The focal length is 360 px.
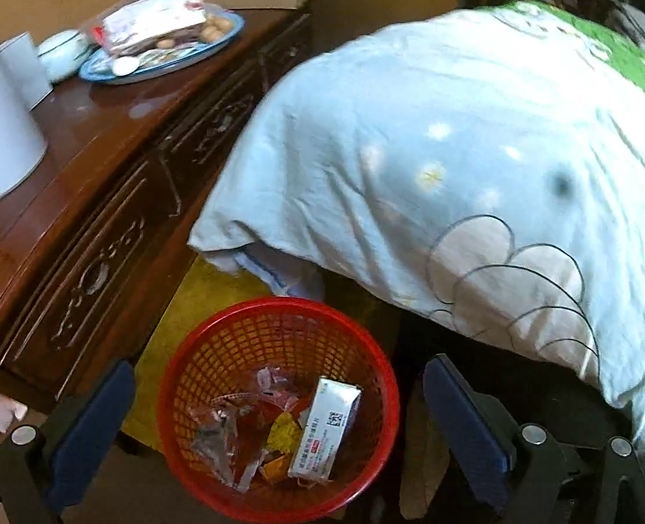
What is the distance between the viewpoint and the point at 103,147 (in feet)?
1.20

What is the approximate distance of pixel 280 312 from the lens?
1.146 feet

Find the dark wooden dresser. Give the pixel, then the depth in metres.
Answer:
(115, 212), 0.391 metres

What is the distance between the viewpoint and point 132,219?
424 mm

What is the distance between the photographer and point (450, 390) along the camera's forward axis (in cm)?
9.4

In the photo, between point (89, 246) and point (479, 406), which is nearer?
point (479, 406)

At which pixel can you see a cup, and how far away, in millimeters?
(25, 69), 409 millimeters

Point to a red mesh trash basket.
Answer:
[221,346]

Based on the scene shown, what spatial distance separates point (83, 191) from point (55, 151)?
13.0 centimetres

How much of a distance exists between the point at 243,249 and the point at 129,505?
23.42 inches

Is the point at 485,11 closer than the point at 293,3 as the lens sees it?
Yes

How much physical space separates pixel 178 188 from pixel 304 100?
1.103 feet

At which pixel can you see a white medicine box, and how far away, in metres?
(326, 428), 0.326 metres

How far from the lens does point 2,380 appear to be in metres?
0.25

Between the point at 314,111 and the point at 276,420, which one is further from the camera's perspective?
the point at 276,420

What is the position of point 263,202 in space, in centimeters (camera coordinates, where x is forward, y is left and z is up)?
(28.4, 4.7, 4.7)

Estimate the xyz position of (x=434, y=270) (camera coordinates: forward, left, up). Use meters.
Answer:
(0.220, -0.071, -0.006)

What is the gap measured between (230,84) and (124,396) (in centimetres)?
58.9

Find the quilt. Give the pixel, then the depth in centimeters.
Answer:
(513, 188), 18.1 centimeters

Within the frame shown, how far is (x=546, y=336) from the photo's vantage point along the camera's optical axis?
0.17 metres

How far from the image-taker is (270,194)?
0.28 m

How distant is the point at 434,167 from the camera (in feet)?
0.65
